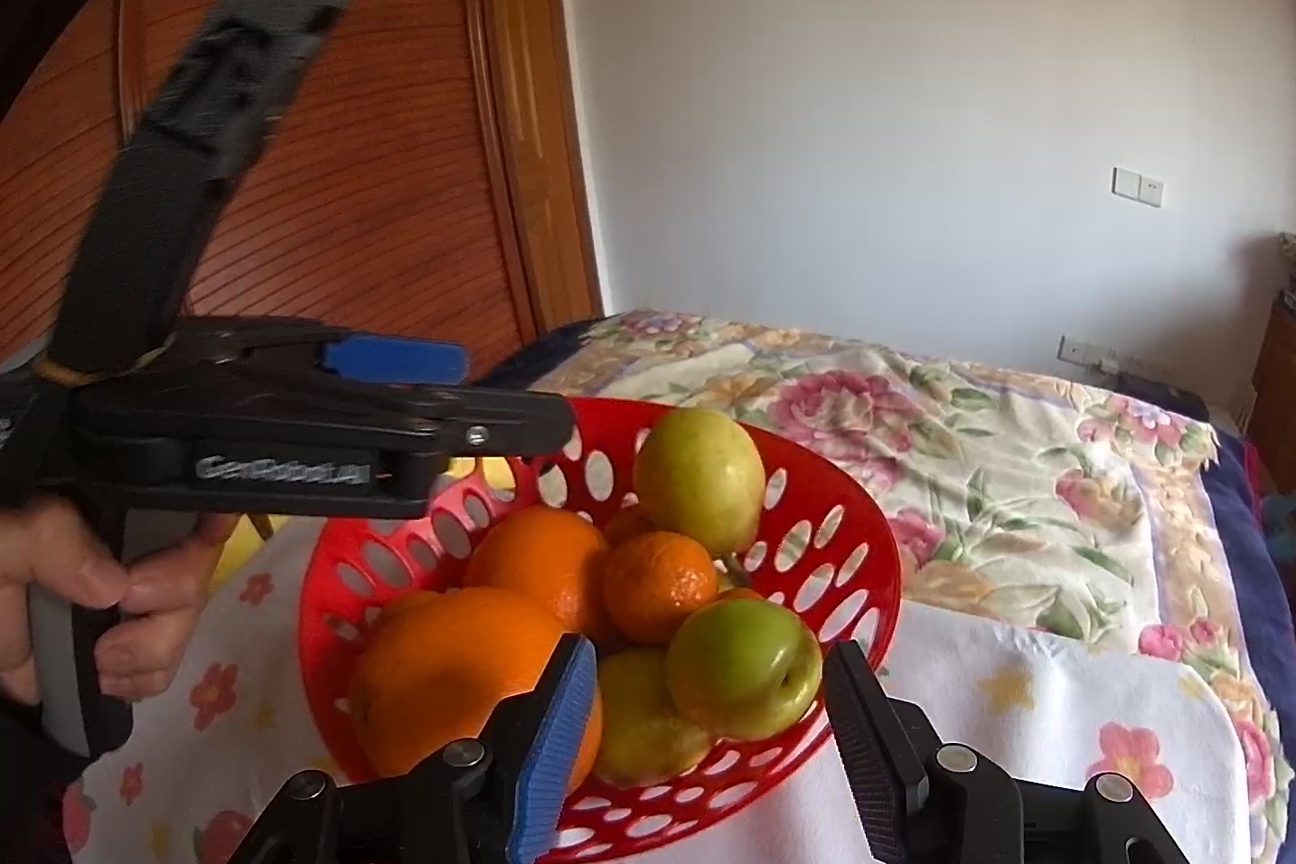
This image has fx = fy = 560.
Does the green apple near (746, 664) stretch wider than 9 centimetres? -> no
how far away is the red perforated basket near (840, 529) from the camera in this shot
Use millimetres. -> 224 millimetres
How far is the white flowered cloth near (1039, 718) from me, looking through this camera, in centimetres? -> 21.9 centimetres
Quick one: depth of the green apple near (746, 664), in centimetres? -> 16.1 centimetres
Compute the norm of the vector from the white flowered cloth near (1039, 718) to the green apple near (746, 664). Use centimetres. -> 16.8 centimetres
